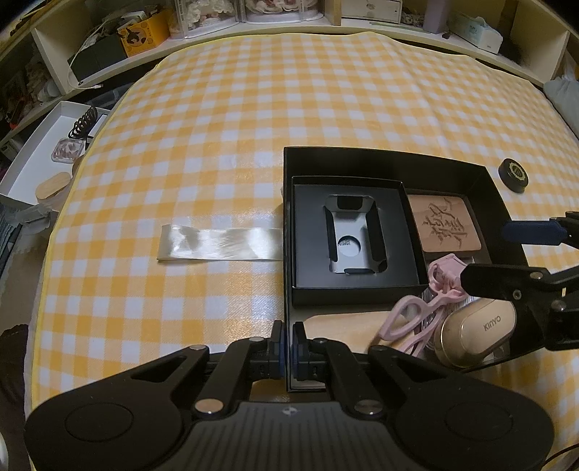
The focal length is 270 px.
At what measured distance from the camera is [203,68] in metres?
0.356

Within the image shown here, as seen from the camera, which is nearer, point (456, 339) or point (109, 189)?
point (456, 339)

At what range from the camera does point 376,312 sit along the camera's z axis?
18.2 centimetres

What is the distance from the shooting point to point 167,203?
0.811 ft

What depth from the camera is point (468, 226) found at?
21.9 centimetres

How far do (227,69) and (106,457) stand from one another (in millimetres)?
481

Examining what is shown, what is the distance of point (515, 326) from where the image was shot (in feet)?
0.479

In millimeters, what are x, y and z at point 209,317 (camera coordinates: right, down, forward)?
(-63, 43, 207)

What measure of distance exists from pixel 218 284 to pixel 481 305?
20.5 cm

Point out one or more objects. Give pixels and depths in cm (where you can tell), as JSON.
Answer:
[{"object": "black box", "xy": [380, 156], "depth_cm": 20.1}, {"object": "brown wooden block", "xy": [443, 221], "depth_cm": 22.1}, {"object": "smaller matte black tray", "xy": [355, 239], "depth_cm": 21.6}, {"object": "yellow-and-white checked cloth", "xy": [290, 91], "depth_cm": 31.7}, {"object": "shiny clear strip", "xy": [221, 245]}, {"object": "glossy gold Kinyo case", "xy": [478, 332], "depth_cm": 14.5}]

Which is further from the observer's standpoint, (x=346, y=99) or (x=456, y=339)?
(x=346, y=99)

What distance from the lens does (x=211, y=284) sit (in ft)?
0.712

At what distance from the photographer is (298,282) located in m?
0.184

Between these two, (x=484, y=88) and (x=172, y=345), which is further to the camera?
(x=484, y=88)

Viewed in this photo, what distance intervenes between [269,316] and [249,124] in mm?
225

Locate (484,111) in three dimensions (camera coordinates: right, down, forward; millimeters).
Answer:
(344, -267, 320)

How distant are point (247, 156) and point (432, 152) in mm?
224

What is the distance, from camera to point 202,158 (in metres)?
0.269
